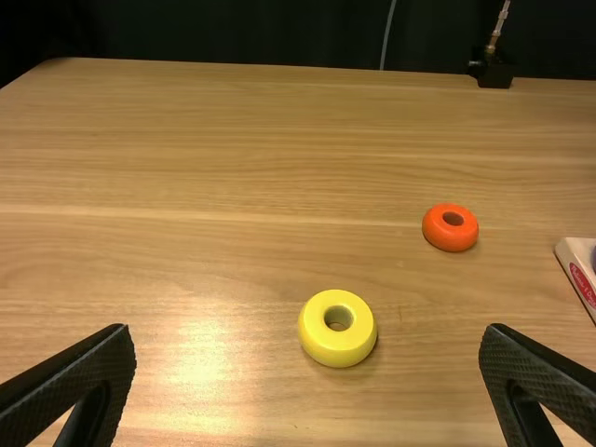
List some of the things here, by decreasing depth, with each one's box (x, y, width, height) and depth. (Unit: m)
1. black metal clamp: [468, 0, 46, 88], 0.518 m
2. orange ring: [422, 203, 57, 48], 0.283 m
3. white wooden board: [555, 237, 41, 87], 0.268 m
4. yellow ring: [299, 290, 78, 78], 0.206 m

